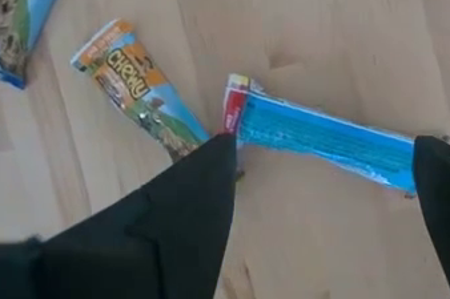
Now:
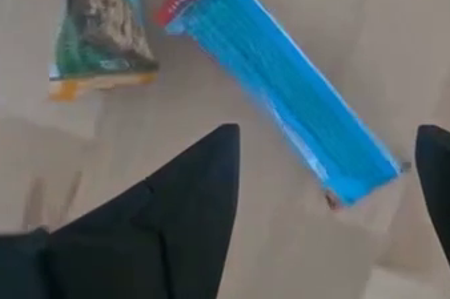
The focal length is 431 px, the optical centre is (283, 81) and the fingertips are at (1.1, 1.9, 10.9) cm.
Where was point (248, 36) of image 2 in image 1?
[278, 125]
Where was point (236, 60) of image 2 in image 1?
[281, 142]
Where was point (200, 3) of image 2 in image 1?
[243, 121]
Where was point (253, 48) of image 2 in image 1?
[285, 130]
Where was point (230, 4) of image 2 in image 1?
[259, 112]
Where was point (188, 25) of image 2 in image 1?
[243, 139]
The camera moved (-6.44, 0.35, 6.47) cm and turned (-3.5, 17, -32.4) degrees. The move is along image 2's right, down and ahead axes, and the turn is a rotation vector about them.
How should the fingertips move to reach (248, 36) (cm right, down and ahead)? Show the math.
Same point in image 1: (278, 125)
Lens distortion: small
Corrected for the turn = (278, 125) rotated by (3.5, -17, 32.4) degrees = (136, 55)
Disparity in x = 136 - 248 = -112 px
Pixels from centre = 136 - 283 = -147 px
Depth = (focal length × move right - pixels from centre × move ahead) / disparity = (431 × (-6.44) - (-147) × 6.47) / (-112) = (-2775.64 - (-951.09)) / (-112) = -1824.55 / (-112) = 16.3 cm
Right of the camera = (x - centre x) × depth / focal length = (248 - 283) × 16.3 / 431 = -1.3 cm
Down from the camera = (y - centre y) × depth / focal length = (36 - 81) × 16.3 / 431 = -1.7 cm
Offset = (right, down, depth) - fingertips = (-1.3, -1.7, 16.3) - (1.1, 1.9, 10.9) = (-2.4, -3.6, 5.4) cm
Between the fingers? no
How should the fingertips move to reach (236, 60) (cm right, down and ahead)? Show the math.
Same point in image 1: (281, 142)
Lens distortion: small
Corrected for the turn = (281, 142) rotated by (3.5, -17, 32.4) degrees = (129, 71)
Disparity in x = 129 - 236 = -107 px
Pixels from centre = 129 - 283 = -154 px
Depth = (focal length × move right - pixels from centre × move ahead) / disparity = (431 × (-6.44) - (-154) × 6.47) / (-107) = (-2775.64 - (-996.38)) / (-107) = -1779.26 / (-107) = 16.6 cm
Right of the camera = (x - centre x) × depth / focal length = (236 - 283) × 16.6 / 431 = -1.8 cm
Down from the camera = (y - centre y) × depth / focal length = (60 - 81) × 16.6 / 431 = -0.8 cm
Offset = (right, down, depth) - fingertips = (-1.8, -0.8, 16.6) - (1.1, 1.9, 10.9) = (-2.9, -2.7, 5.7) cm
Between the fingers? no
